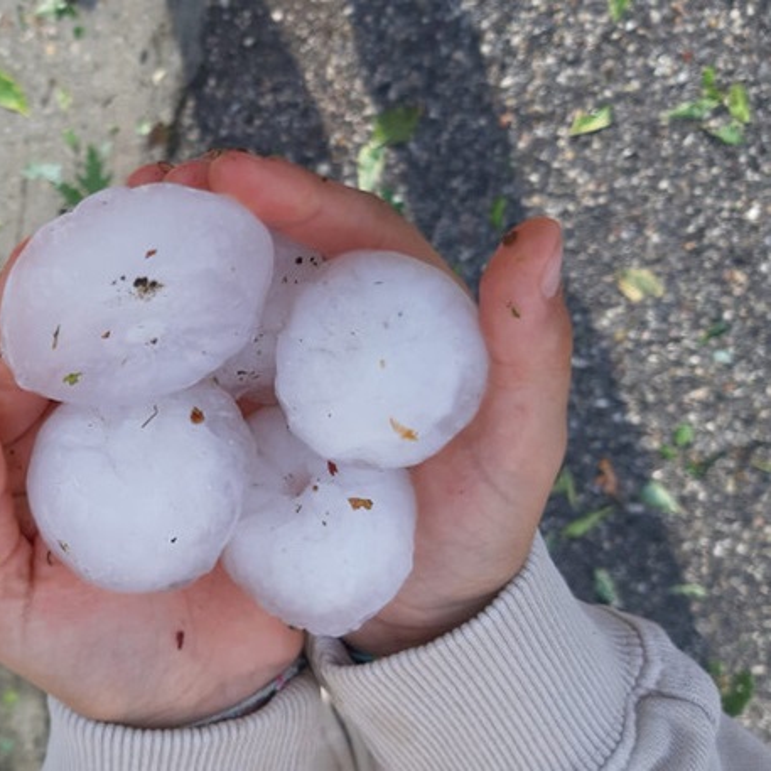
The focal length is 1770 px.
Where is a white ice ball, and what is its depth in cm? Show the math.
Position in the image: (135, 296)
Edge pixels: (4, 350), (270, 238)
Size in the image = sqrt((270 - 4)^2 + (350 - 238)^2) = 289 px
Physical size: about 7.0 cm
Depth = focal length * physical size / size in the image = 1770 * 7.0 / 289 = 42.9 cm
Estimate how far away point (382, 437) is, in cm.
43.4
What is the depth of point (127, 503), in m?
0.429
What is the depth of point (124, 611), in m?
0.464
